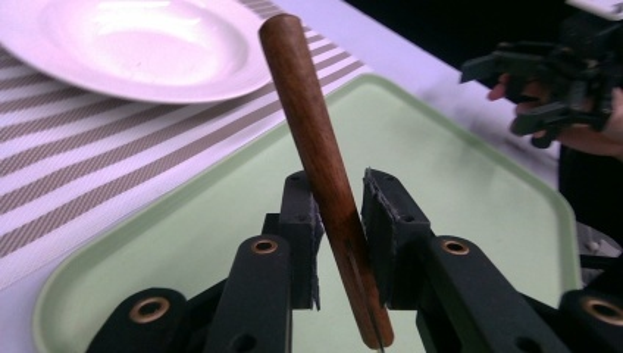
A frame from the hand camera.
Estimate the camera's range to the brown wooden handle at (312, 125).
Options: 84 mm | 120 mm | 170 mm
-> 84 mm
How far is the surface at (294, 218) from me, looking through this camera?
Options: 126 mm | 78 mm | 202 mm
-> 78 mm
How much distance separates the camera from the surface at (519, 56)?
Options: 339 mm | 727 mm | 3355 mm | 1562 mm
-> 339 mm
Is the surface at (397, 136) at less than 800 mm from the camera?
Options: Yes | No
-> Yes
